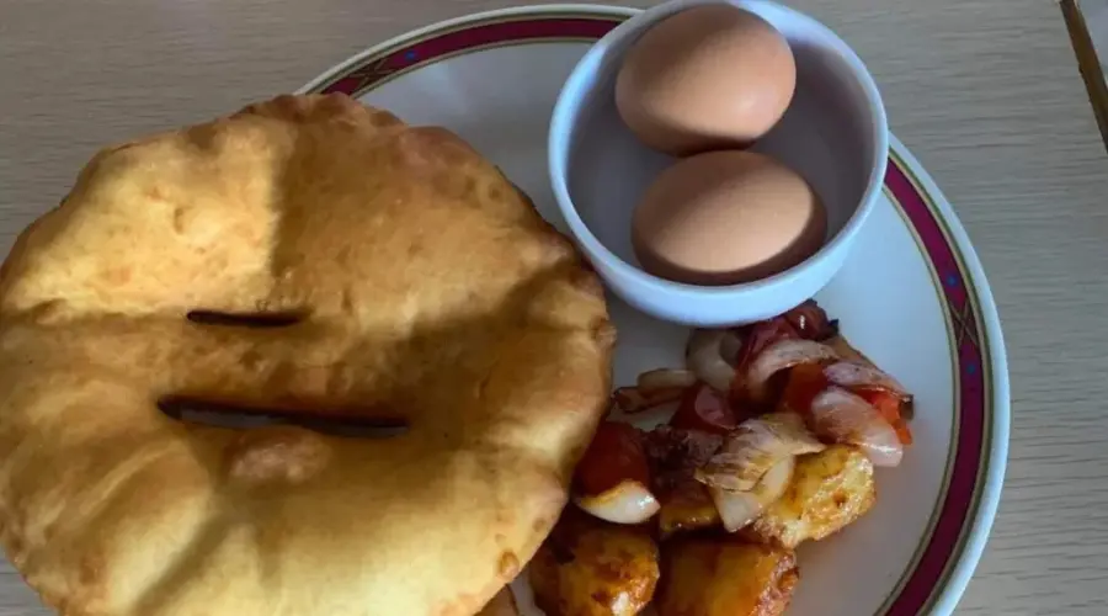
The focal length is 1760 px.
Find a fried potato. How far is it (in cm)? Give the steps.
Location: (819, 498)
Endpoints: (756, 540), (868, 461)
Size in the image = √((868 - 756)² + (540 - 461)²) = 137 px
True size ≈ 4.2 cm
Distance = focal length · true size / size in the image = 1760 · 4.2 / 137 = 54.0 cm
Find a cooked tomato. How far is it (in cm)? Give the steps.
Location: (612, 458)
Endpoints: (579, 490), (640, 433)
Size in the image = √((640 - 579)² + (490 - 433)²) = 83 px
True size ≈ 2.6 cm
Distance = focal length · true size / size in the image = 1760 · 2.6 / 83 = 55.1 cm
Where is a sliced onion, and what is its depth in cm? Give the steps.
Location: (756, 451)
Endpoints: (699, 481), (804, 426)
Size in the image = √((804 - 699)² + (481 - 426)²) = 119 px
True size ≈ 3.6 cm
Distance = focal length · true size / size in the image = 1760 · 3.6 / 119 = 53.2 cm
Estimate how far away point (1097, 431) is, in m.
0.605
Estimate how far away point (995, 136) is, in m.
0.657
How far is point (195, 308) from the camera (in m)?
0.569
